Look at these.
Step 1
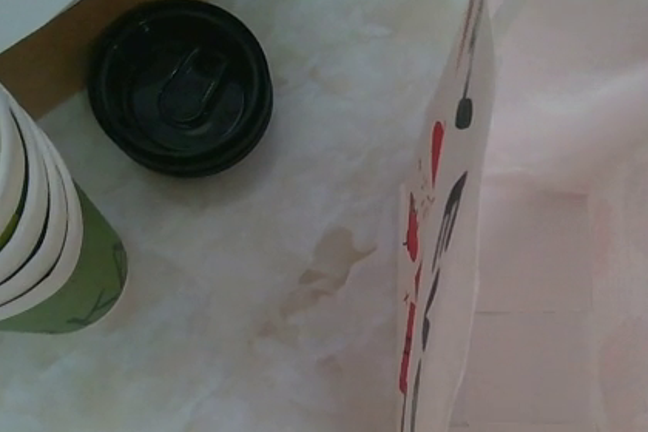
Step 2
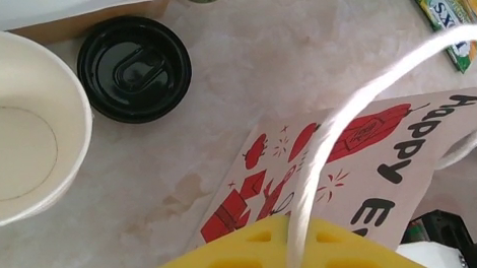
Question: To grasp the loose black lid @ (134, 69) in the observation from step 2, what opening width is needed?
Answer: About 8.9cm

